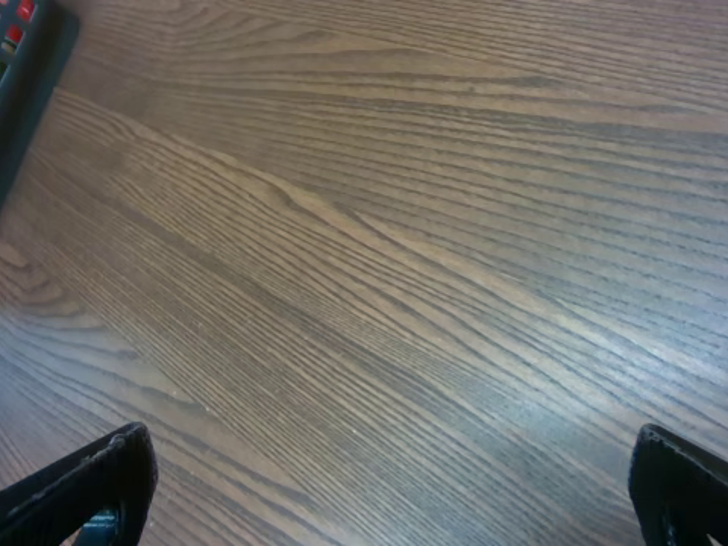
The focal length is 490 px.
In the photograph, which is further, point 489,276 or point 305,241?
point 305,241

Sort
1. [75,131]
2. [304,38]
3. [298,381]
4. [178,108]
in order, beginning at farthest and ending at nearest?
[75,131] → [178,108] → [304,38] → [298,381]

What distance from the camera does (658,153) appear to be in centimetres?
24.8

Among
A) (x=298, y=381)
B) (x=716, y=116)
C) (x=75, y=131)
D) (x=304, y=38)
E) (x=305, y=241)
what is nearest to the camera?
(x=716, y=116)

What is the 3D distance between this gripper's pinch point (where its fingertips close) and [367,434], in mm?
195

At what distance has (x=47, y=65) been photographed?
51.8cm

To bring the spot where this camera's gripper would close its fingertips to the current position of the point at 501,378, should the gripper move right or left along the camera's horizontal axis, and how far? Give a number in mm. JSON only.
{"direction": "right", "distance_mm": 68}

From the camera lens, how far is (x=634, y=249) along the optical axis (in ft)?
0.794

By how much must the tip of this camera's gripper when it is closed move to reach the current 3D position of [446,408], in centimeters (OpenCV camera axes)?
(4.0, 3.9, 17.0)

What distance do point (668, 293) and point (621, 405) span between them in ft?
0.194

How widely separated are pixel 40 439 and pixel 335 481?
10.62 inches

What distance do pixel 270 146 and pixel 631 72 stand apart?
0.804 feet

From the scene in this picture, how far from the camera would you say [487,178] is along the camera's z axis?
288 mm

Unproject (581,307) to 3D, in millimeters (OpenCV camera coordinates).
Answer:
(112, 18, 246)

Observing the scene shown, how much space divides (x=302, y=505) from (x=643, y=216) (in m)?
0.247

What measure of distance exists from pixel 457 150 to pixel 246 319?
0.587 ft

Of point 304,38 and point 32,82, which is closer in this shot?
point 304,38

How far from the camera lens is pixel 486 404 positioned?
0.840 ft

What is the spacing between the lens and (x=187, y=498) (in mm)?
325

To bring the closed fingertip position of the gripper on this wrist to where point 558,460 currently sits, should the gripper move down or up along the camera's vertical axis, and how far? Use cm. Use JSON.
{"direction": "down", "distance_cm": 5.7}

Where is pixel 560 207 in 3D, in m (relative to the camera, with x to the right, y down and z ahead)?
(0.108, -0.036, 0.264)

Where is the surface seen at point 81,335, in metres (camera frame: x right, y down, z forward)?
(-0.230, 0.051, 0.412)

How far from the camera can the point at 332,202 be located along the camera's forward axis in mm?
334

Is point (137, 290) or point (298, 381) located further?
point (137, 290)

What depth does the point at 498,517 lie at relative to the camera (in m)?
0.240

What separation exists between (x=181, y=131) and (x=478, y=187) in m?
0.270

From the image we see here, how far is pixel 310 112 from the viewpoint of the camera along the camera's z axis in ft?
1.196
